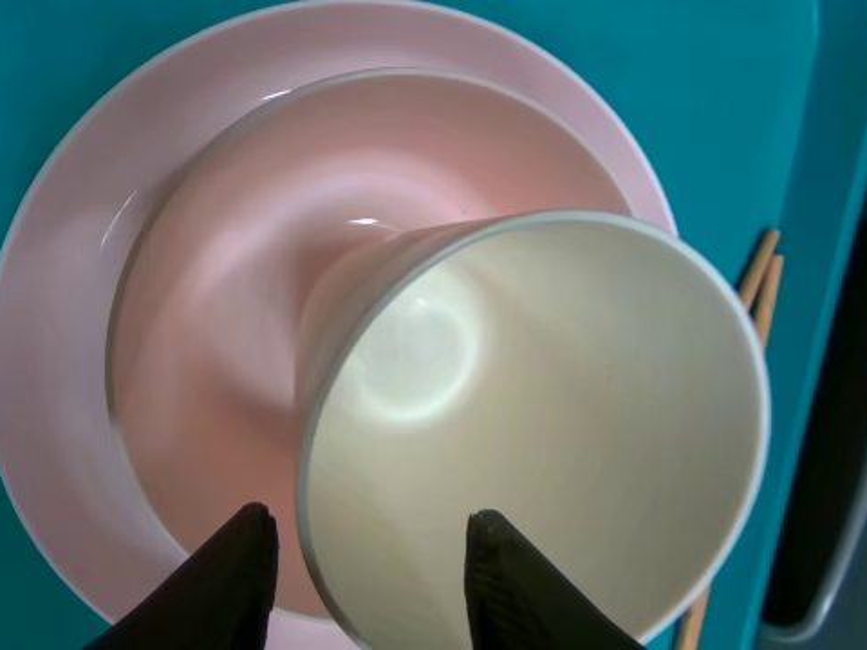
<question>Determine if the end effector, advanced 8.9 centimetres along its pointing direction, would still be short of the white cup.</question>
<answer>no</answer>
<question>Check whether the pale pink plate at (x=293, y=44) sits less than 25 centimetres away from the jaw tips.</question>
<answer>yes</answer>
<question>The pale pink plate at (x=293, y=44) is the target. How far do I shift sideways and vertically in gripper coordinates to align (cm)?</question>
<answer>left: 1.8 centimetres / up: 7.1 centimetres</answer>
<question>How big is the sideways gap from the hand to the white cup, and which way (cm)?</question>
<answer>right: 4.0 centimetres</answer>
